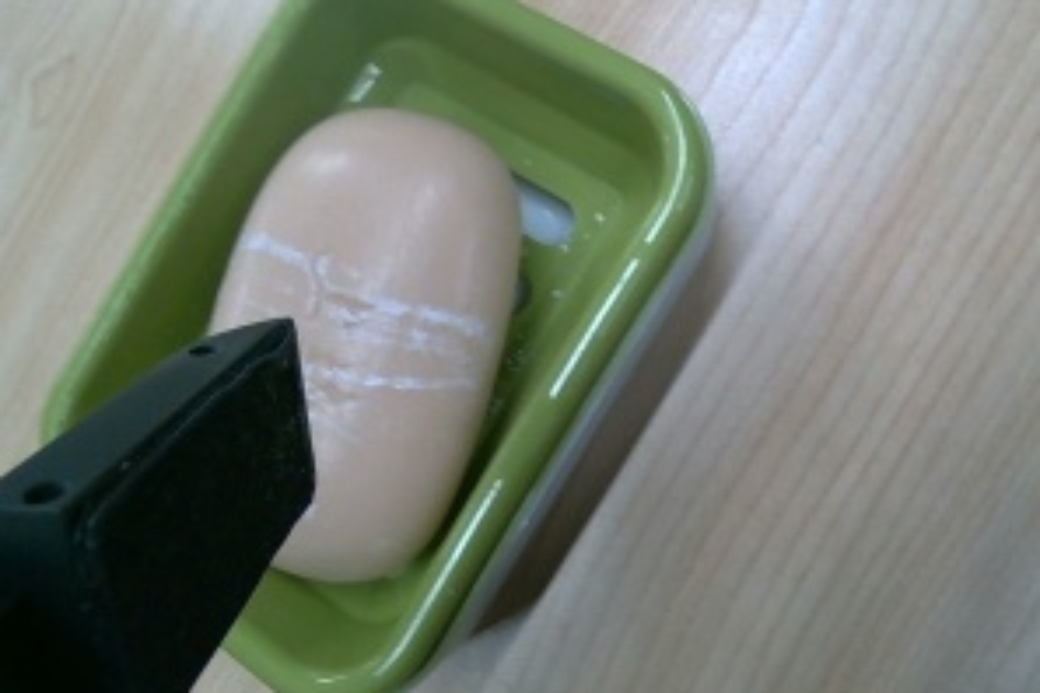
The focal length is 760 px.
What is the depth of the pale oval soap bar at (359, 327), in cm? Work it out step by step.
Physical span: about 8.9 cm
Opposite edges: (279, 569), (430, 117)
Span in pixels = sqrt((430 - 279)^2 + (569 - 117)^2) = 477 px
Distance from the camera = focal length * physical span / span in pixels = 760 * 8.9 / 477 = 14.2 cm
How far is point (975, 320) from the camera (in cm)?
15.1
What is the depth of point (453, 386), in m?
0.136
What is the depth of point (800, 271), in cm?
15.9
